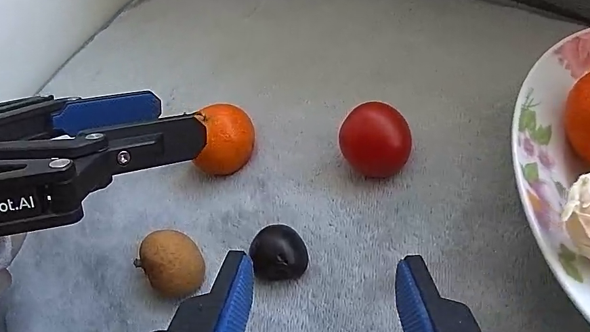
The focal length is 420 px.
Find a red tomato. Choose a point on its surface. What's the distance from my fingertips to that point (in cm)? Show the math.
Where the fingertips would meet: at (323, 274), depth ≈ 12.9 cm
Red tomato: at (375, 139), depth ≈ 17.2 cm
Ahead = object depth - fingertip depth = 17.2 - 12.9 = 4.3 cm
Right of the fingertips ≈ 2.2 cm
Down from the fingertips ≈ -4.5 cm
Distance = √(ahead² + right² + down²) = √(4.3² + 2.2² + (-4.5)²) = 6.6 cm
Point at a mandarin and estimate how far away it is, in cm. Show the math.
Position in the image: (224, 139)
Opposite edges: (222, 176), (228, 104)
Apparent size = √((228 - 222)² + (176 - 104)²) = 72 px
Physical size ≈ 3.6 cm
Depth = focal length · physical size / apparent size = 420 · 3.6 / 72 = 21.0 cm
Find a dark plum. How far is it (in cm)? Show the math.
Position in the image: (278, 251)
Opposite edges: (276, 224), (280, 281)
Apparent size = √((280 - 276)² + (281 - 224)²) = 57 px
Physical size ≈ 2.3 cm
Depth = focal length · physical size / apparent size = 420 · 2.3 / 57 = 16.9 cm
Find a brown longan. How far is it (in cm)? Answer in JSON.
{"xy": [172, 272], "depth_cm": 15.7}
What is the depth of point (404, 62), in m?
0.23
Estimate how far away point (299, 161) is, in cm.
20.2
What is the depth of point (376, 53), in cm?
24.0
